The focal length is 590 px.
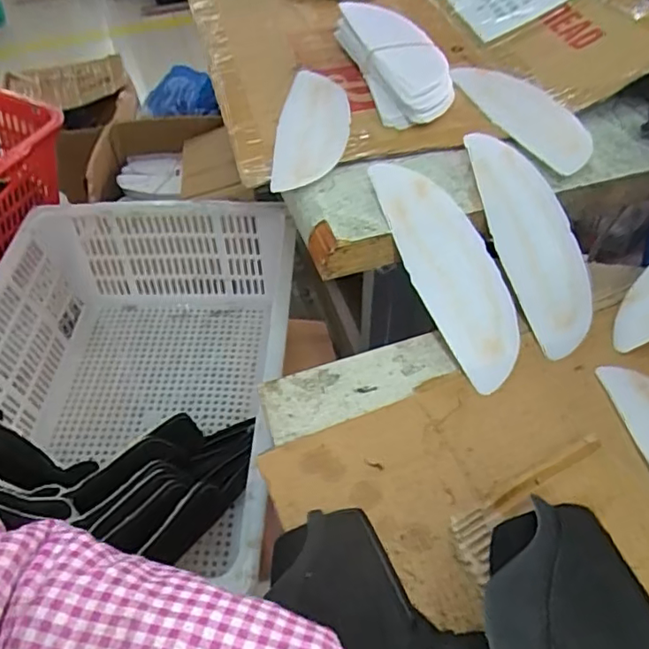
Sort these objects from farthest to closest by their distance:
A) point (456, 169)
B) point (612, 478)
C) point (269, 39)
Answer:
point (269, 39), point (456, 169), point (612, 478)

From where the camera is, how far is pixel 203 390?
88.2 centimetres

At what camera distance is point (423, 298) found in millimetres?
483

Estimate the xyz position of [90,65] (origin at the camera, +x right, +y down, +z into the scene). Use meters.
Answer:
(-0.683, -0.756, 1.713)

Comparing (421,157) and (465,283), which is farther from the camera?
(421,157)

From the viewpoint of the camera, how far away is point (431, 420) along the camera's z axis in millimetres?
441

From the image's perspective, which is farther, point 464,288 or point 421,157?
point 421,157

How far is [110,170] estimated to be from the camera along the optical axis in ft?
4.54

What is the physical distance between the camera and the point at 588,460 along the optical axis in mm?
400

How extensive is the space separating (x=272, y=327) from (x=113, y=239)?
0.946 ft

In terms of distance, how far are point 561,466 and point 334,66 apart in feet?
1.69

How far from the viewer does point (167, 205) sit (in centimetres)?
88.7

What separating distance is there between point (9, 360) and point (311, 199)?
1.771ft

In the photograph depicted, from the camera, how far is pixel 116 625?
26.0cm

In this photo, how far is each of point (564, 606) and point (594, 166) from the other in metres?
0.41

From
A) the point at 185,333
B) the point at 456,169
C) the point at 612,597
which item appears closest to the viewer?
the point at 612,597

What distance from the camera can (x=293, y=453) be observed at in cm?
43.1

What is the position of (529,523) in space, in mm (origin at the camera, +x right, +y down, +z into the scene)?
(115, 111, 328)

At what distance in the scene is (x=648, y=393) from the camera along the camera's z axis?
443mm

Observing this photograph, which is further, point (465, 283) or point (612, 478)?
point (465, 283)

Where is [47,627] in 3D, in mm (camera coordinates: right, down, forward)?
(-122, 134, 259)

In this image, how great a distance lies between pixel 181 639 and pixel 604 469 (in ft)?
0.95

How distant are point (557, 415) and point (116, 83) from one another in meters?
1.64
